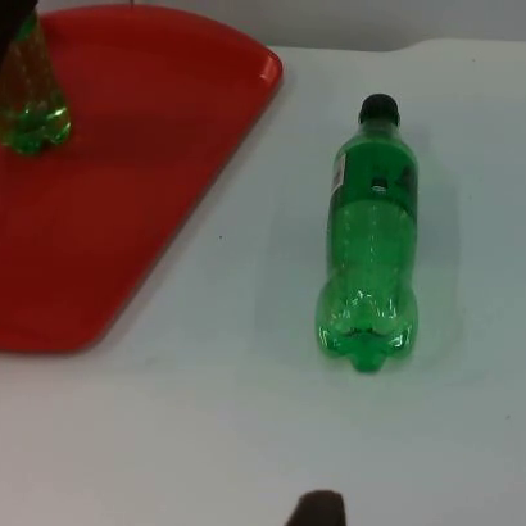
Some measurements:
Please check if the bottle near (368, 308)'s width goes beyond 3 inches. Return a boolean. False
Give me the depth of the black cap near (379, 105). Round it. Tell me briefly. About 23 inches.
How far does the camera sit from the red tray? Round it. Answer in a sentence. The depth is 27 inches.
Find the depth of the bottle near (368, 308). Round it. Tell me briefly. About 18 inches.
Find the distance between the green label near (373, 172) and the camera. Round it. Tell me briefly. 20 inches or so.
